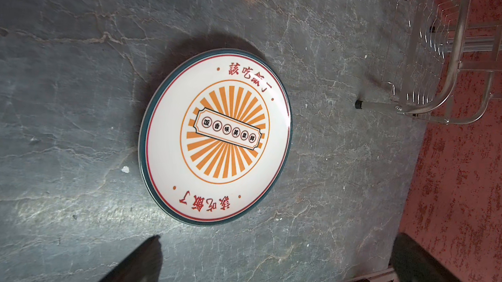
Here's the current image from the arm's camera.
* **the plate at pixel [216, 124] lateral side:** left
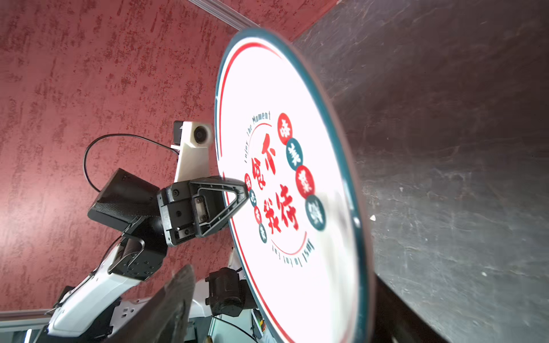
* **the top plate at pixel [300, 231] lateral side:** right
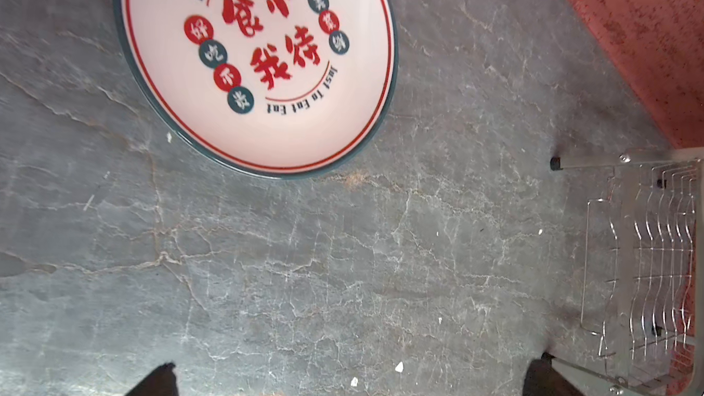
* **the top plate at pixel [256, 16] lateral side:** left
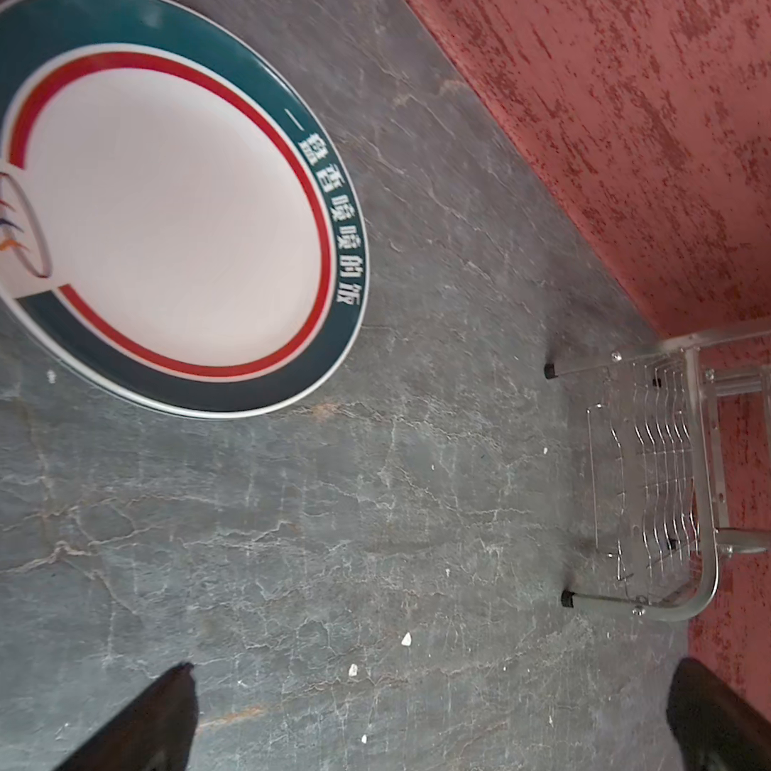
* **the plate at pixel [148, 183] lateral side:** left
